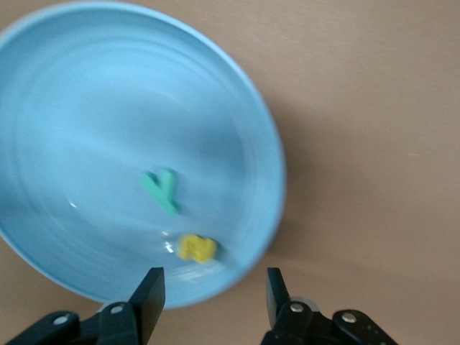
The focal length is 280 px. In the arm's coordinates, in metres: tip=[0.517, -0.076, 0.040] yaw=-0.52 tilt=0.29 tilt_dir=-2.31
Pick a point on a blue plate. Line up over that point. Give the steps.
Blue plate: at (117, 95)
Spot straight below the gripper: (221, 240)
Gap right in the picture: about -0.062 m
Gap up in the picture: about 0.103 m
Picture right, in the arm's axes = (cos(yaw), sin(yaw)) = (cos(-0.52), sin(-0.52)) = (0.868, -0.497)
Picture up, in the arm's axes = (-sin(yaw), cos(yaw)) = (0.497, 0.868)
Move = gap right * picture right + gap up * picture up = -0.062 * (0.868, -0.497) + 0.103 * (0.497, 0.868) = (-0.003, 0.120) m
Target = tip + move = (0.517, -0.076) + (-0.003, 0.120) = (0.514, 0.044) m
Length of the move = sqrt((-0.003)^2 + 0.120^2) = 0.120 m
Already lined up (within 0.02 m)? 0.120 >= 0.02, so no
